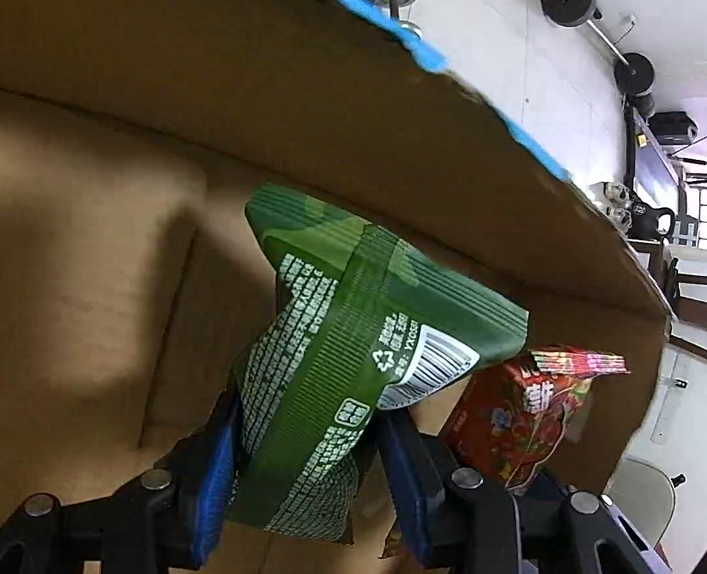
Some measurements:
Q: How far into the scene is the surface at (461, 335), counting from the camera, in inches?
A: ~3.8 in
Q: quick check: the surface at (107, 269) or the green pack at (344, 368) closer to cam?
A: The green pack at (344, 368)
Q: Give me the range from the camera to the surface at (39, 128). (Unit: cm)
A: ~10.6 cm
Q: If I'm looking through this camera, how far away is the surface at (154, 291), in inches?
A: ~5.6 in
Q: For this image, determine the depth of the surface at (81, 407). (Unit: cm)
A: ~13.0 cm
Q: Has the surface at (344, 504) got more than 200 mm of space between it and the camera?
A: No
